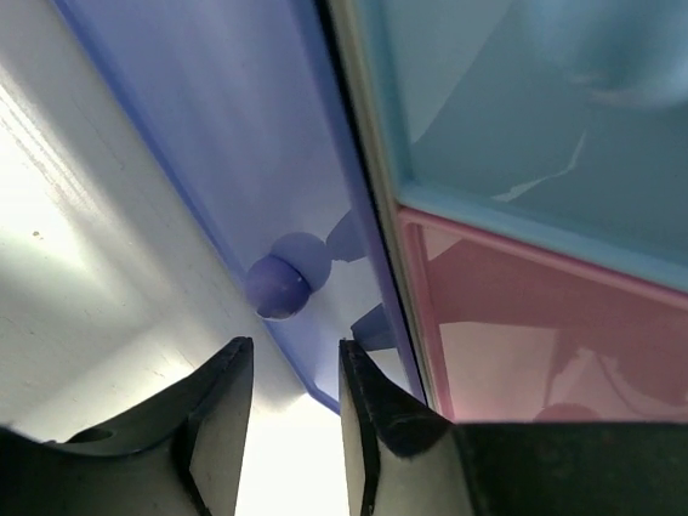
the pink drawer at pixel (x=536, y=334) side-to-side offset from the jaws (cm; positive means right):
+5.3
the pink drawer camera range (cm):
9.9
